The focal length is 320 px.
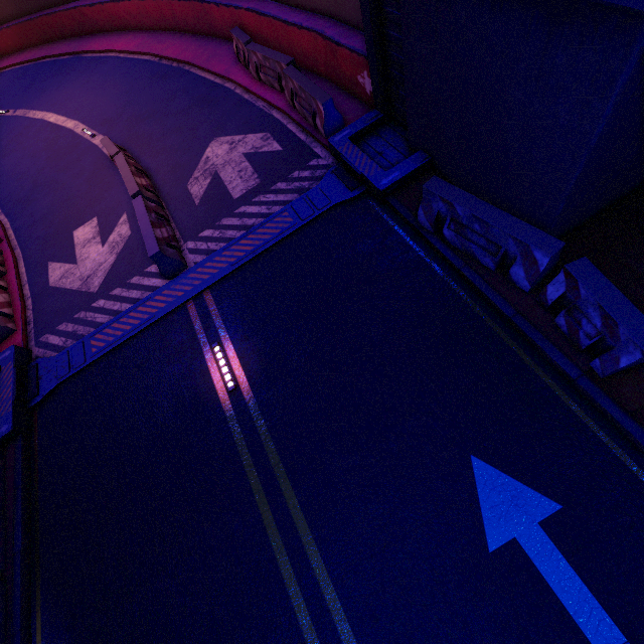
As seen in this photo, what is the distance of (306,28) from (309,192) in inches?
202

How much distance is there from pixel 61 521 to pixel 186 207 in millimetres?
8010

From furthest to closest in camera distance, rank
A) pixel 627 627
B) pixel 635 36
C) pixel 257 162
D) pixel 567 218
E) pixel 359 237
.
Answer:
1. pixel 257 162
2. pixel 359 237
3. pixel 567 218
4. pixel 627 627
5. pixel 635 36

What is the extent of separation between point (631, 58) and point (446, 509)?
18.3 ft

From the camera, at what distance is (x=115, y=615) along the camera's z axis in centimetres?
532

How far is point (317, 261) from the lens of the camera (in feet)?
23.7

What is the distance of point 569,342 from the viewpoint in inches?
194

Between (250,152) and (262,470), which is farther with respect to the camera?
(250,152)

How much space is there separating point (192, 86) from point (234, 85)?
2.24 metres

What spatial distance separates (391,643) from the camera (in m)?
4.21

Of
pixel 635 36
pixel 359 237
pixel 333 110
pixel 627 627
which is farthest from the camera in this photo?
pixel 333 110

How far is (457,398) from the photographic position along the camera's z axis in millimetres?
5219

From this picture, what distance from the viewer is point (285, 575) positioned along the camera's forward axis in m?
4.87

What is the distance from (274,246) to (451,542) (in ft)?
21.8

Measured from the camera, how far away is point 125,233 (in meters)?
9.80

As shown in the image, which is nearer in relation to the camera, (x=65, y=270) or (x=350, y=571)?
(x=350, y=571)

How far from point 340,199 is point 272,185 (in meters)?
2.25

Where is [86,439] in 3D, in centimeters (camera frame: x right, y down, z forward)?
(-512, 254, 699)

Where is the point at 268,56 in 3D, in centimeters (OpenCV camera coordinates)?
(-164, -808, 981)

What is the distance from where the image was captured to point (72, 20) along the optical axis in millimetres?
18797

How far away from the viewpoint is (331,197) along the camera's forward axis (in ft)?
25.7

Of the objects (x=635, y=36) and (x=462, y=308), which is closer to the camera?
(x=635, y=36)

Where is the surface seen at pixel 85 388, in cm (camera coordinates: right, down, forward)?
(-560, 158, 761)
